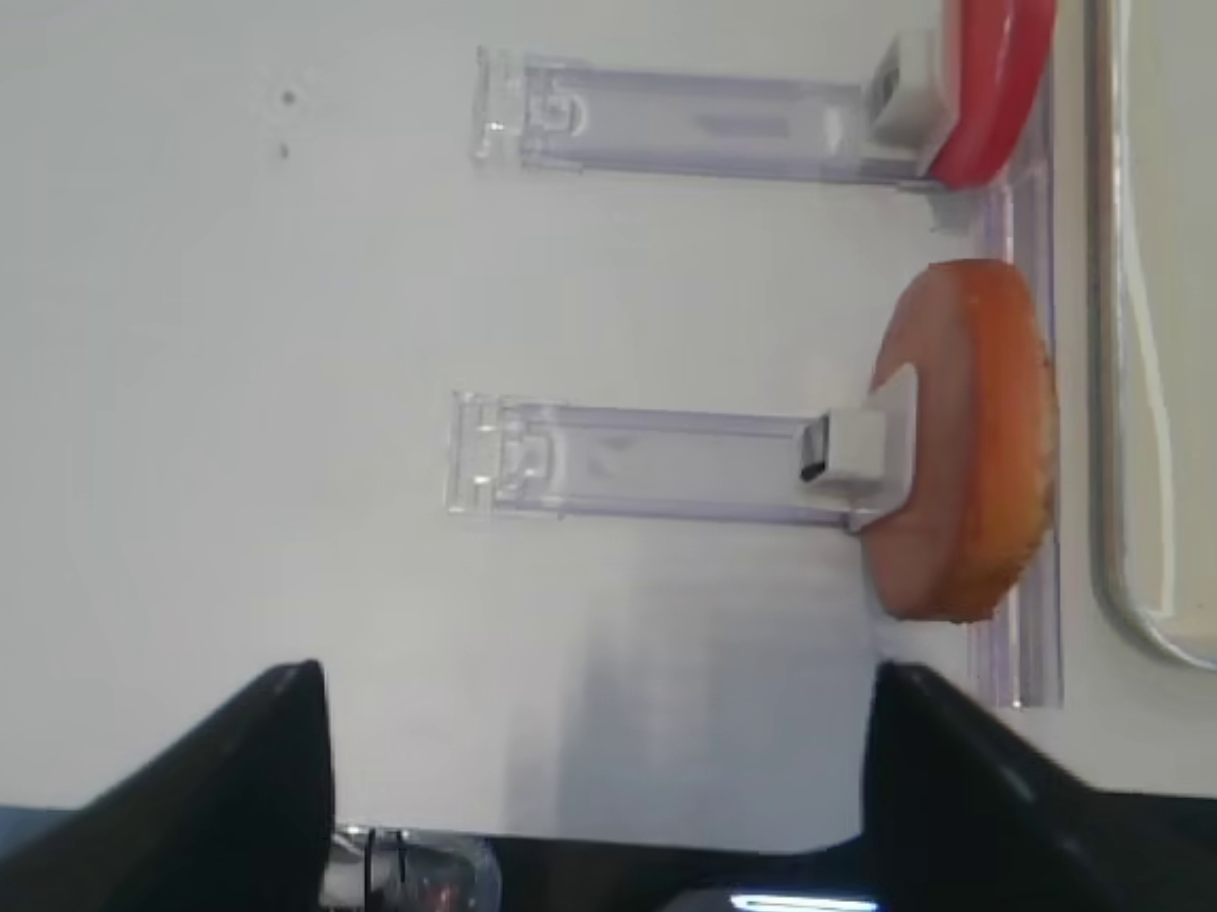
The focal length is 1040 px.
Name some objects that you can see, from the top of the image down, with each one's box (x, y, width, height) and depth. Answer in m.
1. red disc: [931, 0, 125, 189], 0.276 m
2. clear plastic rail: [473, 49, 451, 136], 0.345 m
3. orange disc: [861, 261, 195, 360], 0.232 m
4. clear plastic rail: [447, 392, 403, 134], 0.326 m

